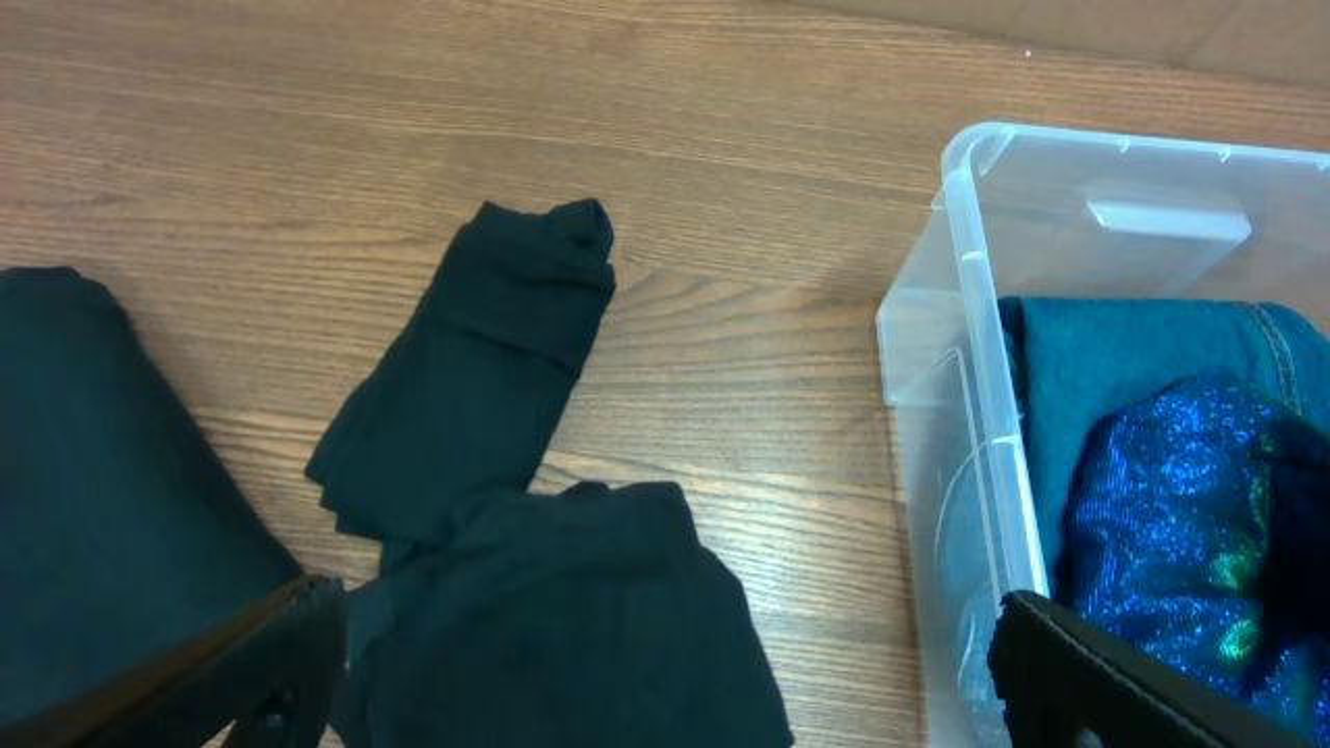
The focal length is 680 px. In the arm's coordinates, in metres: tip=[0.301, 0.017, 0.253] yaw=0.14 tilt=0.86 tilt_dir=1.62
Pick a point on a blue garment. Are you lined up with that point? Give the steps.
Blue garment: at (1102, 352)
Where the gripper would land if lowered vertically: (612, 645)
Error right in the image ≈ 0.247 m
Error up in the image ≈ 0.143 m
Image right, in the arm's axes = (cos(yaw), sin(yaw)) = (cos(0.14), sin(0.14)) = (0.990, 0.140)
Image up, in the arm's axes = (-sin(yaw), cos(yaw)) = (-0.140, 0.990)
Move = error right * image right + error up * image up = 0.247 * (0.990, 0.140) + 0.143 * (-0.140, 0.990) = (0.225, 0.176) m
Goal = tip + move = (0.301, 0.017) + (0.225, 0.176) = (0.526, 0.193) m
Distance to move = sqrt(0.225^2 + 0.176^2) = 0.286 m
Lined up (within 0.02 m)? 0.286 >= 0.02, so no
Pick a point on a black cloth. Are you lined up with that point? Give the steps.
Black cloth: at (140, 553)
Where the gripper would land if lowered vertically: (612, 645)
Error right in the image ≈ -0.203 m
Error up in the image ≈ 0.035 m
Image right, in the arm's axes = (cos(yaw), sin(yaw)) = (cos(0.14), sin(0.14)) = (0.990, 0.140)
Image up, in the arm's axes = (-sin(yaw), cos(yaw)) = (-0.140, 0.990)
Move = error right * image right + error up * image up = -0.203 * (0.990, 0.140) + 0.035 * (-0.140, 0.990) = (-0.206, 0.006) m
Goal = tip + move = (0.301, 0.017) + (-0.206, 0.006) = (0.095, 0.023) m
Distance to move = sqrt((-0.206)^2 + 0.006^2) = 0.206 m
Lined up (within 0.02 m)? 0.206 >= 0.02, so no
